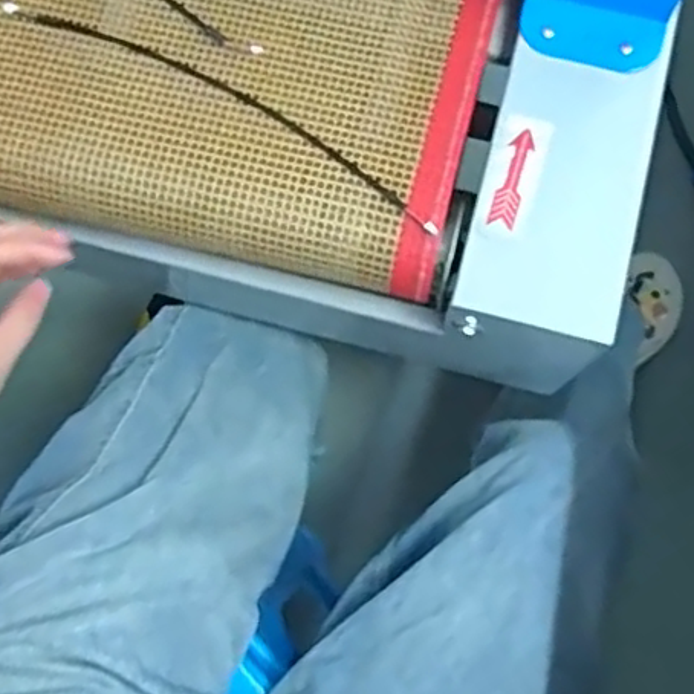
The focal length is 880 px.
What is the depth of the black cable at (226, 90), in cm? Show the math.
Edge pixels: (5, 4), (439, 229)
True span ~ 27.4 cm
Apparent span = sqrt((439 - 5)**2 + (229 - 4)**2) = 489 px
Distance = focal length * true span / apparent span = 880 * 27.4 / 489 = 49.3 cm
